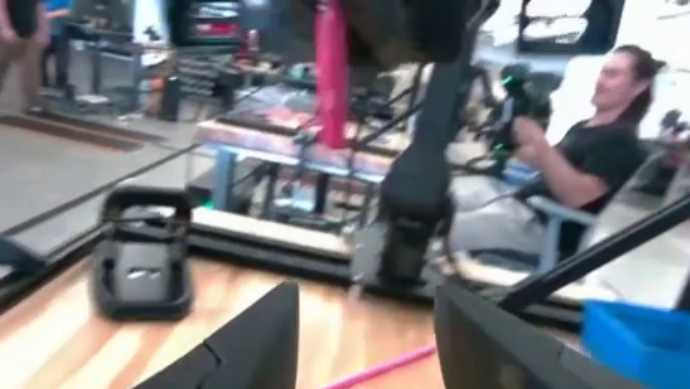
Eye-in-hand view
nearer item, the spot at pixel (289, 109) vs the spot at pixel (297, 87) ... the spot at pixel (289, 109)
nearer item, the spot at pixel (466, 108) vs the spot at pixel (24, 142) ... the spot at pixel (466, 108)
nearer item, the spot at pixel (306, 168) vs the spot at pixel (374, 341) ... the spot at pixel (374, 341)
